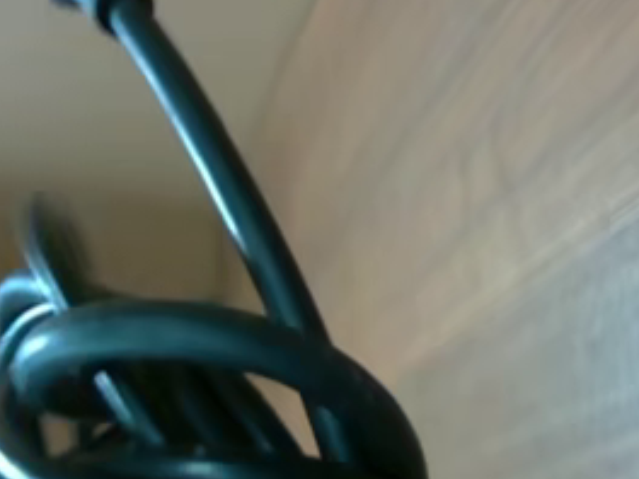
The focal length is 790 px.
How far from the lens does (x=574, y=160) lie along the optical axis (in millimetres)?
334

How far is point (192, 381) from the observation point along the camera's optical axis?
8.4 centimetres

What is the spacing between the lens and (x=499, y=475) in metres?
0.359

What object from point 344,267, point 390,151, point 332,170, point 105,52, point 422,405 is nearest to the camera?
point 422,405

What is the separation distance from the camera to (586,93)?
0.332 meters

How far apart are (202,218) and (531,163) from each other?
0.728 metres

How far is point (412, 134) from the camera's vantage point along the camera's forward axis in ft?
1.642

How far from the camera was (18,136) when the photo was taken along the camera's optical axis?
92.5 cm

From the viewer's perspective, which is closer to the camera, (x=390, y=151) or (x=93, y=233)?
(x=390, y=151)

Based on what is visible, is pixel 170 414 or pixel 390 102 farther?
pixel 390 102

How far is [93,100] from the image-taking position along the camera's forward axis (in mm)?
872

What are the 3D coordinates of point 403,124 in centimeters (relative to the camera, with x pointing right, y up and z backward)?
(5.6, 7.4, -51.5)

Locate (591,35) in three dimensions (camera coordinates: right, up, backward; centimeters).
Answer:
(11.7, 8.7, -33.4)

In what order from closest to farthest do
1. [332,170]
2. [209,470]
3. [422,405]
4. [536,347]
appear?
[209,470] → [536,347] → [422,405] → [332,170]

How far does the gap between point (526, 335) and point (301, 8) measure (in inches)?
19.02

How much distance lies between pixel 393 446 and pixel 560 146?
290 millimetres

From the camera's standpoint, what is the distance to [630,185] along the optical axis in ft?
0.974

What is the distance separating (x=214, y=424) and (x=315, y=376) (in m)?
0.012

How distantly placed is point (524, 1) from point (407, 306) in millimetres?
188

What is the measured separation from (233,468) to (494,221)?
0.332m

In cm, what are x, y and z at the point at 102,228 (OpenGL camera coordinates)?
(-26.6, 1.1, -102.2)

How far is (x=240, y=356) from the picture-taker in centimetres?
7.9

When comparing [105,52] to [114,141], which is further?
[114,141]
